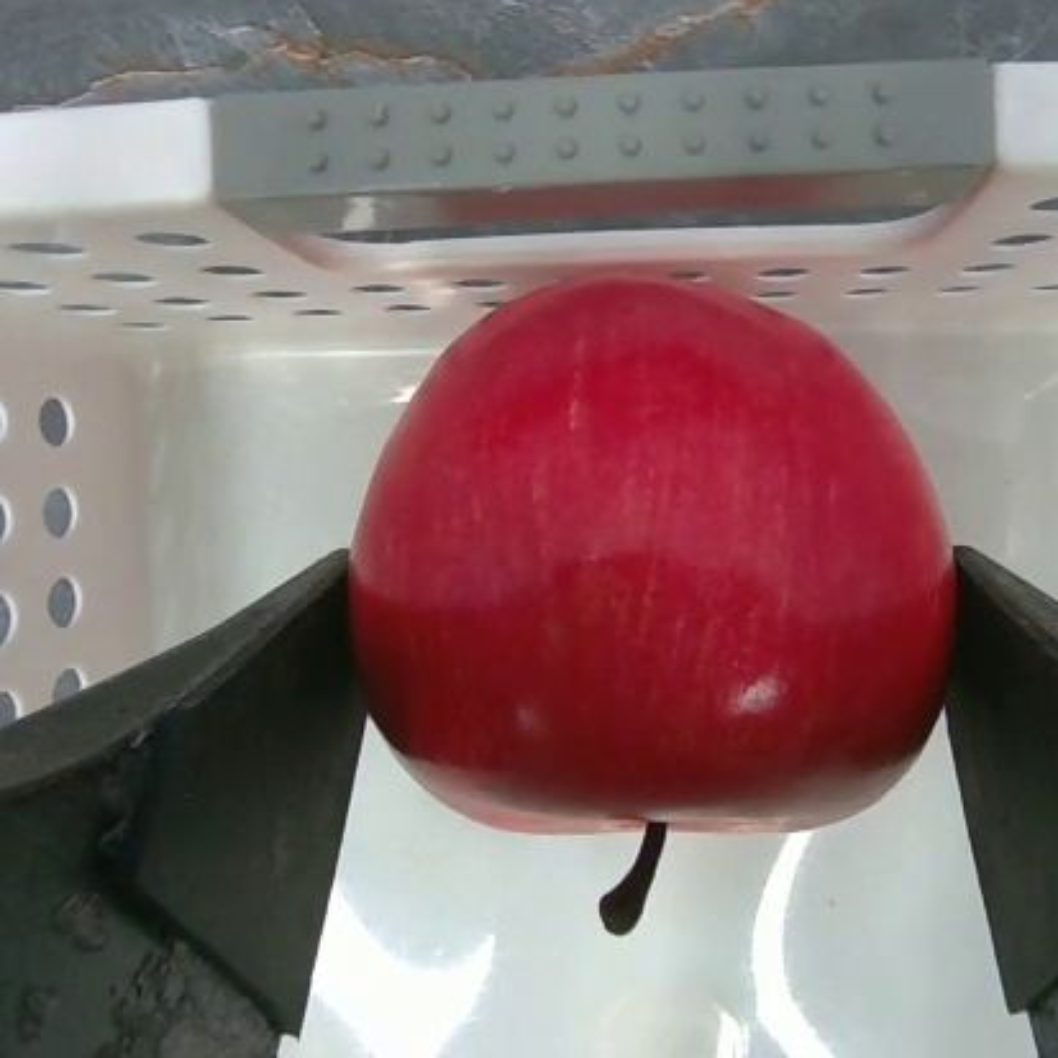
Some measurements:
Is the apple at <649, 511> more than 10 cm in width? no
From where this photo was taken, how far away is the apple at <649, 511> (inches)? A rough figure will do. 4 in
